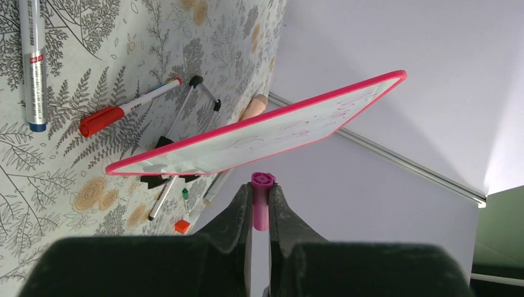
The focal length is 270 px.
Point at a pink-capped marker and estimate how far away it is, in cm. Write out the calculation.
Position in the image: (262, 179)
Edges: (263, 172), (263, 230)
Span in the image = 230 − 172 = 58 px
Physical span ≈ 3.2 cm
Depth = focal length × physical span ÷ span in the image = 270 × 3.2 ÷ 58 = 14.9 cm
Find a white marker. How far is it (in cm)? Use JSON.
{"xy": [33, 44], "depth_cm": 14.8}
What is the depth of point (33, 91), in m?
0.161
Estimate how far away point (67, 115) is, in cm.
20.4
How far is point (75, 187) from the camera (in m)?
0.251
